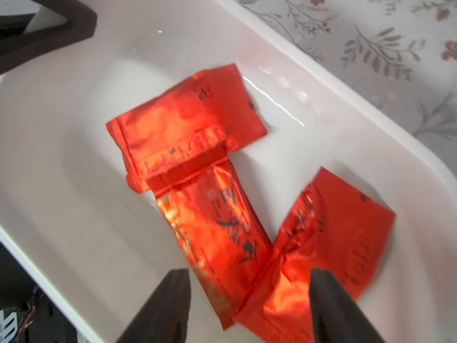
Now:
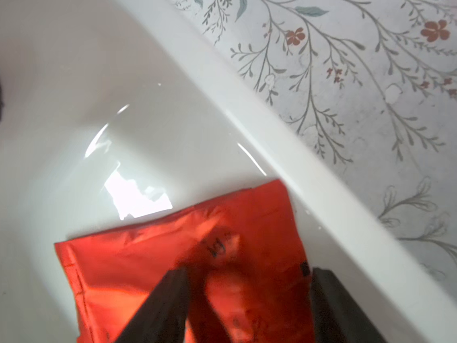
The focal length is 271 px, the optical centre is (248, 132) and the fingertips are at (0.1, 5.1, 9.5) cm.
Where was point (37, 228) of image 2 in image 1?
[92, 127]
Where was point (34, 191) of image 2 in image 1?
[91, 101]
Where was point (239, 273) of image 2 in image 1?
[214, 106]
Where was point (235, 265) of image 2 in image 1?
[212, 102]
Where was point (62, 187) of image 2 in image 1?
[106, 99]
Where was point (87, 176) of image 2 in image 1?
[124, 86]
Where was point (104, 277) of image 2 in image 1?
[138, 130]
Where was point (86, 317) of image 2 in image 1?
[130, 158]
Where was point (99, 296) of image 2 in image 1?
[136, 142]
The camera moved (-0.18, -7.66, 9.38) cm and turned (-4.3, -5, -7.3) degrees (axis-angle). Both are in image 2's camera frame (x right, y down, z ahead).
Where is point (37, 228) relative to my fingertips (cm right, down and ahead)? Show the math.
Match in image 1: (92, 127)
Lens distortion: small
Without the rotation = (92, 127) rotated by (4.3, 5, 7.3) degrees = (124, 90)
Parallax in y = 90 - 228 = -138 px
Pixels from centre = 90 - 132 = -42 px
Depth = (focal length · move down - pixels from centre · move ahead) / parallax = (271 · (-7.66) - (-42) · 9.38) / (-138) = (-2075.86 - (-393.96)) / (-138) = -1681.9 / (-138) = 12.2 cm
Right of the camera ≈ -9.5 cm
Down from the camera ≈ 4.0 cm
From the fingertips = (right, down, depth) - fingertips = (-9.5, 4.0, 12.2) - (0.1, 5.1, 9.5) = (-9.6, -1.1, 2.7) cm
Between the fingers? no
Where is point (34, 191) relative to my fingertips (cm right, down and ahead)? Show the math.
Match in image 1: (91, 101)
Lens distortion: small
Without the rotation = (91, 101) rotated by (4.3, 5, 7.3) degrees = (125, 64)
Parallax in y = 64 - 191 = -127 px
Pixels from centre = 64 - 132 = -68 px
Depth = (focal length · move down - pixels from centre · move ahead) / parallax = (271 · (-7.66) - (-68) · 9.38) / (-127) = (-2075.86 - (-637.84)) / (-127) = -1438.02 / (-127) = 11.3 cm
Right of the camera ≈ -9.0 cm
Down from the camera ≈ 2.3 cm
From the fingertips = (right, down, depth) - fingertips = (-9.0, 2.3, 11.3) - (0.1, 5.1, 9.5) = (-9.1, -2.8, 1.8) cm
Between the fingers? no
